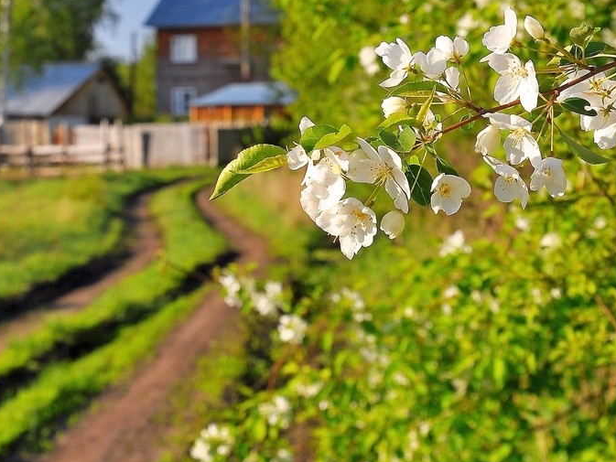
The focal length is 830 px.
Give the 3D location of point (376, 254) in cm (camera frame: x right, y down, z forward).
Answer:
(91, 31, 1111)

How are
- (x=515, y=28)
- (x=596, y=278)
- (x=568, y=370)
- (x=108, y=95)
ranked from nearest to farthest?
(x=515, y=28) → (x=596, y=278) → (x=568, y=370) → (x=108, y=95)

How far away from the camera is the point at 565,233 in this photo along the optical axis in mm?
2858

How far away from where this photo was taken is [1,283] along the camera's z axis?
422 inches

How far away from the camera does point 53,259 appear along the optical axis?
40.6ft

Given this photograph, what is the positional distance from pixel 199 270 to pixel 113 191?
30.6 ft

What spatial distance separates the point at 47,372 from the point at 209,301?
2903mm

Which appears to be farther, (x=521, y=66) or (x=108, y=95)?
(x=108, y=95)

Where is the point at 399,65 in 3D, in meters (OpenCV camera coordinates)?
(0.12, -0.22, 1.09)

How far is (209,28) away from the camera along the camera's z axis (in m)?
33.1

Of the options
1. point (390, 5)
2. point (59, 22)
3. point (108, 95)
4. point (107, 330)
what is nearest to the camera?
point (390, 5)

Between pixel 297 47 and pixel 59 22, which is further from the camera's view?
pixel 59 22

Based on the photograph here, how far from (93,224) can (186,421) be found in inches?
371

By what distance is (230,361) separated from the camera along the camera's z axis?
26.4ft

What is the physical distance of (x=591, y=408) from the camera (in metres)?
3.71

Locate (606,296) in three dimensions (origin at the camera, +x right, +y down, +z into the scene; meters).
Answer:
(1.00, 0.22, 2.83)

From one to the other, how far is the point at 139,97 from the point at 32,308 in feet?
132

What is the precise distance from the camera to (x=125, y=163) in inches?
1046

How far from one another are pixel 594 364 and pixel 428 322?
0.77m

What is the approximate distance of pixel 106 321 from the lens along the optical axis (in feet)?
31.7

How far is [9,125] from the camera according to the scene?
2871 cm

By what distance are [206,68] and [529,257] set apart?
31.6 metres

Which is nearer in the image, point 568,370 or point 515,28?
point 515,28
